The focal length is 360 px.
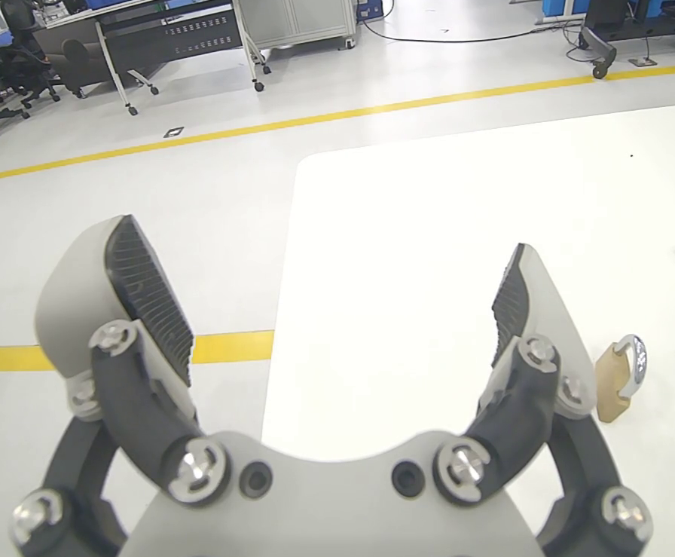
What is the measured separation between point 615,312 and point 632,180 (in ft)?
0.61

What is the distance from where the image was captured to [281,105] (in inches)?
86.73

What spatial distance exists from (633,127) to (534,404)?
54.1 centimetres

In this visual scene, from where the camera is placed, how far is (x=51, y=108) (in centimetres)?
302.5

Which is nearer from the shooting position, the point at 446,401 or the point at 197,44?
the point at 446,401

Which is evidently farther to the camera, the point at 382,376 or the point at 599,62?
the point at 599,62

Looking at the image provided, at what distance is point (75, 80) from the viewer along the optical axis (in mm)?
2960

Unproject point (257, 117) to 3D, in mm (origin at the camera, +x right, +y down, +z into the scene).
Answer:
(-505, -1002, 2149)

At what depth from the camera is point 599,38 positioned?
5.549ft

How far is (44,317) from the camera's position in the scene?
0.09 meters

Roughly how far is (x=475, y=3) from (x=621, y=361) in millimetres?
3937

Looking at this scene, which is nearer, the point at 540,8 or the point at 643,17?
the point at 643,17

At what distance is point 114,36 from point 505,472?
3.31 m

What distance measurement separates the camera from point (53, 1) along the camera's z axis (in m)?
2.64

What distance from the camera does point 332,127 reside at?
1911 millimetres

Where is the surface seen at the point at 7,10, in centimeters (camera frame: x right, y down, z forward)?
(-282.3, -223.3, 258.9)

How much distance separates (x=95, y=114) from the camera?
2698 millimetres

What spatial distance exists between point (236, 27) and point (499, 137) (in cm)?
261.7

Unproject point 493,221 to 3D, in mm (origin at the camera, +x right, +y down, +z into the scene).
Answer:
(166, -59, 375)

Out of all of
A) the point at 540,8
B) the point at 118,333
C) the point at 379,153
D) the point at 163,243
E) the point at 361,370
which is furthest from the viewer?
the point at 540,8

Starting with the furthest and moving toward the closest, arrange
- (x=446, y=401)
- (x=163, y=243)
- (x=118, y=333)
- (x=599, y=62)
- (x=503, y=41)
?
(x=503, y=41)
(x=599, y=62)
(x=163, y=243)
(x=446, y=401)
(x=118, y=333)

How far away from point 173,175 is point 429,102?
146.8 cm

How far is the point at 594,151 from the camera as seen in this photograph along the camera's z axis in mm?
414
